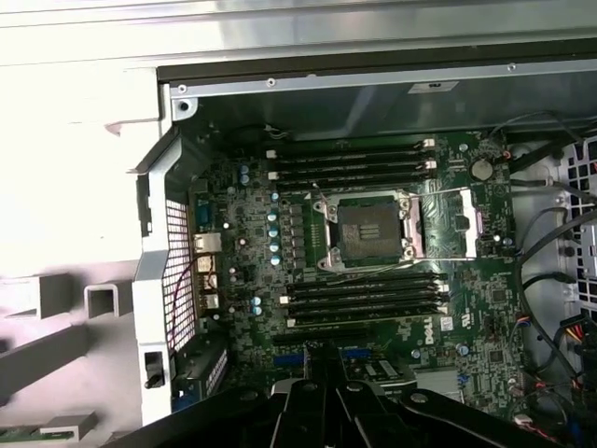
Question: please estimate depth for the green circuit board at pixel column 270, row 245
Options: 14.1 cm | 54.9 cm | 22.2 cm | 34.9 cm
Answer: 34.9 cm

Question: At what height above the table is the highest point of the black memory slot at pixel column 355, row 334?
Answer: 1.5 cm

